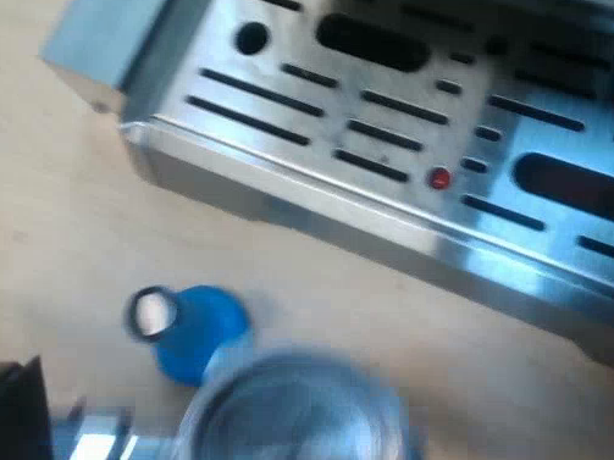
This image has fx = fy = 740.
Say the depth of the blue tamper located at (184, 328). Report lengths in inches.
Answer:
12.9 inches
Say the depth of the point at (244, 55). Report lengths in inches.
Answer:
14.1 inches
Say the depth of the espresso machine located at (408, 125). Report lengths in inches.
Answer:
13.0 inches
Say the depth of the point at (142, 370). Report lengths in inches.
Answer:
15.1 inches
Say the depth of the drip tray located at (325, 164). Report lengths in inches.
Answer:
13.1 inches
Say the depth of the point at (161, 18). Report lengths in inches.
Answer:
15.2 inches
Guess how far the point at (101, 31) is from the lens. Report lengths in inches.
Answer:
15.2 inches
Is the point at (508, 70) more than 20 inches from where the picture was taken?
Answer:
No
